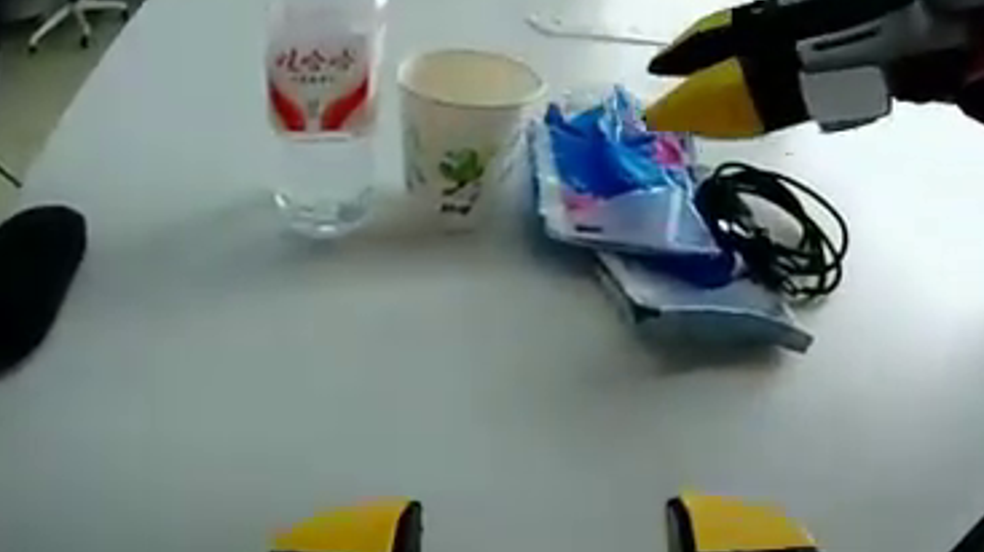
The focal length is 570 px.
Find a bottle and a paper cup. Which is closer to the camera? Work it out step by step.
Bottle: at (328, 4), depth ~ 20.1 cm
Paper cup: at (478, 113), depth ~ 24.8 cm
Compare the depths: 20.1 < 24.8
Closer: bottle
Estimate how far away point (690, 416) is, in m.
0.242
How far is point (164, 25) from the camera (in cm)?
44.2
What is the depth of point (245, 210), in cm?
27.8
